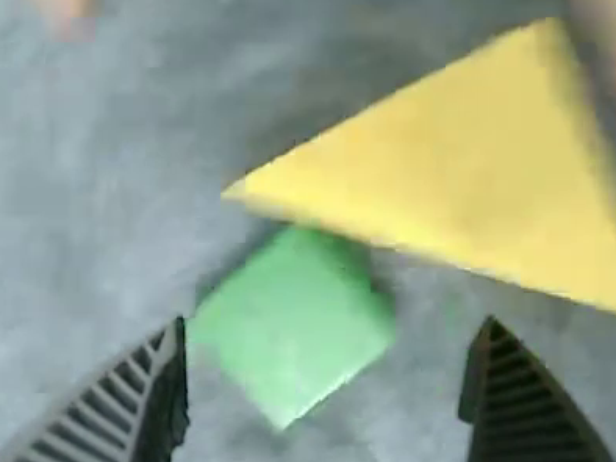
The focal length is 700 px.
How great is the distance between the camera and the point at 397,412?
164mm

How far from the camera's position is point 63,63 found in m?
0.155

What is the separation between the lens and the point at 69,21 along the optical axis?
0.153m

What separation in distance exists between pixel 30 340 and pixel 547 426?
124 millimetres

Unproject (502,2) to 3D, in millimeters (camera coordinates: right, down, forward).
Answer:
(39, -45, 145)

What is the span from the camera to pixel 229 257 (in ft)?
0.530

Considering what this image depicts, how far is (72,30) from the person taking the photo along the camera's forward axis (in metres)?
0.153

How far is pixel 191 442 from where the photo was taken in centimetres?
17.4

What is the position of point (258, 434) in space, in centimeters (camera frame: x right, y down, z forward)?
(-1.2, 4.9, 16.9)

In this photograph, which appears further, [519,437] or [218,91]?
[218,91]

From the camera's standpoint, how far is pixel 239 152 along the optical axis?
0.157 meters

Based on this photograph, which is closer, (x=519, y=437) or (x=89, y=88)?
(x=519, y=437)

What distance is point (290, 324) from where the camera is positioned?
0.153m

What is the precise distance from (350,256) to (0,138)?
85 mm

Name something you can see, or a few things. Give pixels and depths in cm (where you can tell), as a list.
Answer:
- green square (296, 321): 15.3 cm
- yellow triangle (472, 180)

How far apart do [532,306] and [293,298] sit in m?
0.052

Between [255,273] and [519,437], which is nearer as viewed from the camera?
[519,437]

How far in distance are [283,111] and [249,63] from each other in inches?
0.50
